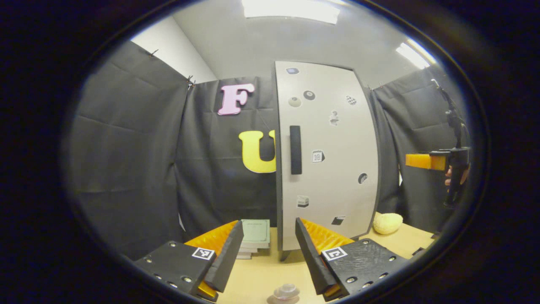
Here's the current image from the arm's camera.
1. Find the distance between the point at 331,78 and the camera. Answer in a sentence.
Along the camera's viewing axis, the point at 331,78 is 0.445 m out.
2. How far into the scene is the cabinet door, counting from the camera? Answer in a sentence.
The picture puts the cabinet door at a depth of 0.405 m.
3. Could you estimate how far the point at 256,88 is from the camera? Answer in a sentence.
Relative to the camera, the point at 256,88 sits at a depth of 1.048 m.
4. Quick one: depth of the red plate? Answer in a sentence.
This image doesn't seem to have a red plate in it.
